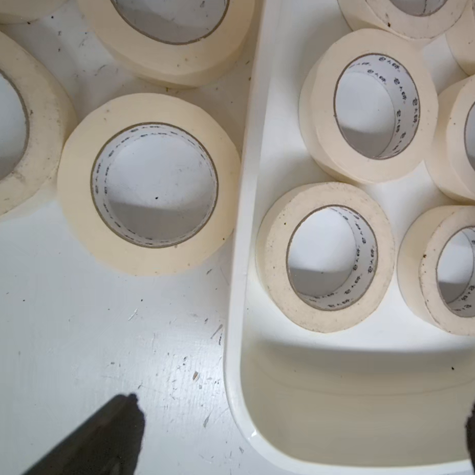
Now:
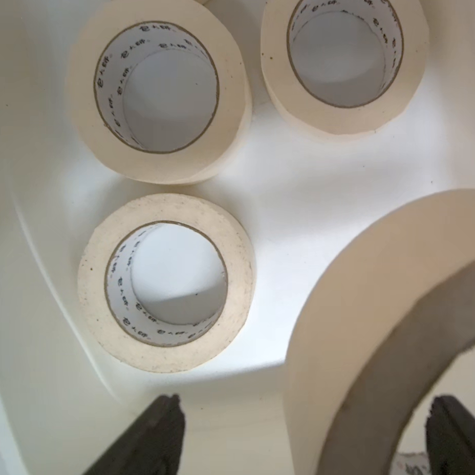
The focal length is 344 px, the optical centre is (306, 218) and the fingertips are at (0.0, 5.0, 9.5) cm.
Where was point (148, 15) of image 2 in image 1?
[392, 52]
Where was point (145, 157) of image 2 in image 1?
[352, 153]
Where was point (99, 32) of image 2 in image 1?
[354, 45]
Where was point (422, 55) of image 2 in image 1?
out of view
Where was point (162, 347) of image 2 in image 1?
[313, 307]
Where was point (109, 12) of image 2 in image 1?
[366, 35]
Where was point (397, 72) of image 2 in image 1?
out of view
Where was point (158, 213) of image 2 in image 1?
[348, 200]
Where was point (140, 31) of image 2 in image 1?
[376, 59]
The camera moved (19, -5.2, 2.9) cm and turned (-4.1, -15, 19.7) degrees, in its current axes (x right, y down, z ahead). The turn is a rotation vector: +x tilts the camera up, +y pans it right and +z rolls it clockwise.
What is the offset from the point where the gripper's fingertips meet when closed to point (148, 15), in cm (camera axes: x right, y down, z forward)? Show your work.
Same point in image 1: (392, 52)
Lens distortion: small
With the camera's turn undone = (392, 52) rotated by (4.1, 15, -19.7) degrees = (424, -34)
Parallax in x = 424 - 148 = 276 px
Pixels from centre = 424 - 306 = 118 px
Depth = (focal length × move right - pixels from centre × move ahead) / parallax = (344 × 19 - 118 × 2.9) / 276 = (6536 - 342.2) / 276 = 6193.8 / 276 = 22.4 cm
Right of the camera ≈ -10.4 cm
Down from the camera ≈ -12.4 cm
Offset = (right, down, depth) - fingertips = (-10.4, -12.4, 22.4) - (0.0, 5.0, 9.5) = (-10.4, -17.4, 12.9) cm
Would closing now pinch that exact spot? no
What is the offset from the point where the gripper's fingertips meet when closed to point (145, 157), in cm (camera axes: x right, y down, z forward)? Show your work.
Same point in image 1: (352, 153)
Lens distortion: small
With the camera's turn undone = (352, 153) rotated by (4.1, 15, -19.7) degrees = (417, 93)
Parallax in x = 417 - 145 = 272 px
Pixels from centre = 417 - 306 = 111 px
Depth = (focal length × move right - pixels from centre × move ahead) / parallax = (344 × 19 - 111 × 2.9) / 272 = (6536 - 321.9) / 272 = 6214.1 / 272 = 22.8 cm
Right of the camera ≈ -10.8 cm
Down from the camera ≈ -3.8 cm
Offset = (right, down, depth) - fingertips = (-10.8, -3.8, 22.8) - (0.0, 5.0, 9.5) = (-10.8, -8.8, 13.3) cm
Would closing now pinch that exact spot? no
